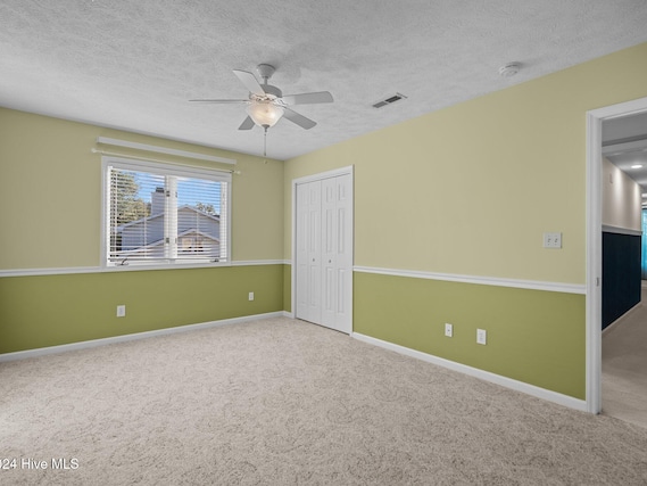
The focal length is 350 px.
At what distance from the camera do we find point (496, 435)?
217cm

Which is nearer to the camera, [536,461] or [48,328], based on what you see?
[536,461]

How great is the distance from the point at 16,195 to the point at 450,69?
4.25 m

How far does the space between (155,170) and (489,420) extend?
4419mm

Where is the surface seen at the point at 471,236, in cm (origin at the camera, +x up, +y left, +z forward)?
(6, -136, 320)

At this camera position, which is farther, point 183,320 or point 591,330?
point 183,320

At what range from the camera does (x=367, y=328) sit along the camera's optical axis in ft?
14.0

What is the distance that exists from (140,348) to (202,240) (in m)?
1.57

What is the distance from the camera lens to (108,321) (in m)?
4.22

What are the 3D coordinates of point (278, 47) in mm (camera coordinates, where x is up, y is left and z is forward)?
(1288, 296, 2354)

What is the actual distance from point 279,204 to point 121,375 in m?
3.20

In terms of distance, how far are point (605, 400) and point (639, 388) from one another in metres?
0.50

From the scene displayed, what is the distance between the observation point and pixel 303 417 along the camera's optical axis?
2.45 metres

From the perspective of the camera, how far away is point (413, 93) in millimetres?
3064

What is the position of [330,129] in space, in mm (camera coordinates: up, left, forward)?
(1301, -84, 4063)

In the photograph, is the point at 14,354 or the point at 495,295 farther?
the point at 14,354

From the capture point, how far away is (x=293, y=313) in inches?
215

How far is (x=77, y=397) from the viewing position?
2.82m

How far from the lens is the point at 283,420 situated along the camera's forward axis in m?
2.41

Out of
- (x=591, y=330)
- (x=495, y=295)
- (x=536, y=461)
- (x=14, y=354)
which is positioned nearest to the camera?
(x=536, y=461)

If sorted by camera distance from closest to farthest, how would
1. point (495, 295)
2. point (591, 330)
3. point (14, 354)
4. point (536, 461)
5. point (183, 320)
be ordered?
point (536, 461), point (591, 330), point (495, 295), point (14, 354), point (183, 320)

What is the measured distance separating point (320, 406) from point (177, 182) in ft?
11.4

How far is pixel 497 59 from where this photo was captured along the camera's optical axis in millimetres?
2448
